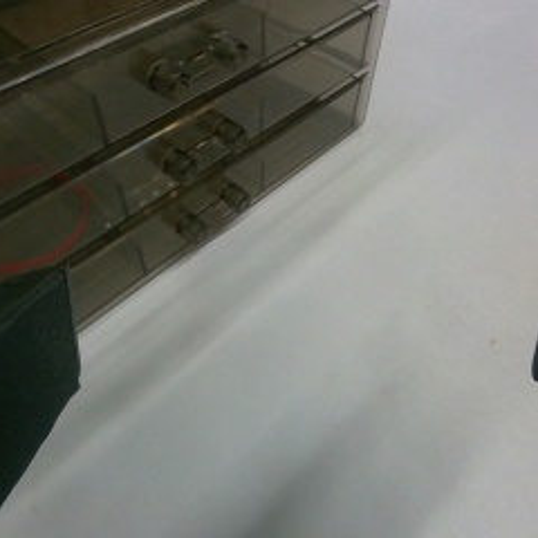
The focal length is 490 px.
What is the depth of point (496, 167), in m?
0.260
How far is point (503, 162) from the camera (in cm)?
26.2
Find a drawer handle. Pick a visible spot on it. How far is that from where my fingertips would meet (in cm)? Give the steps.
Where the fingertips would meet: at (301, 301), depth: about 11.4 cm
Drawer handle: at (171, 72), depth: about 15.0 cm
Ahead = object depth - fingertip depth = 15.0 - 11.4 = 3.6 cm
Right of the fingertips: about -3.7 cm
Down from the fingertips: about -6.8 cm
Total distance = sqrt(ahead^2 + right^2 + down^2) = sqrt(3.6^2 + (-3.7)^2 + (-6.8)^2) = 8.5 cm
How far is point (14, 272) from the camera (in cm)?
15.7
